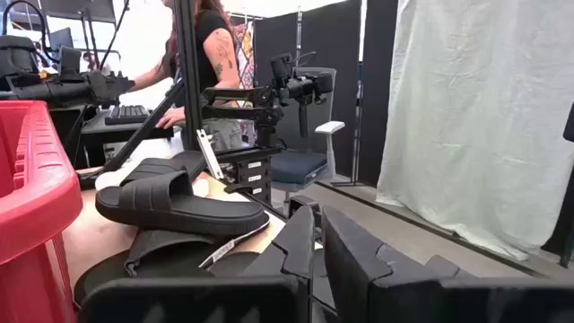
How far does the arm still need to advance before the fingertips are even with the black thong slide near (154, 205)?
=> 24 centimetres.
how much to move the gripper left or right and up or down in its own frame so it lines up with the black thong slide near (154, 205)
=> Left 18 centimetres / down 12 centimetres.
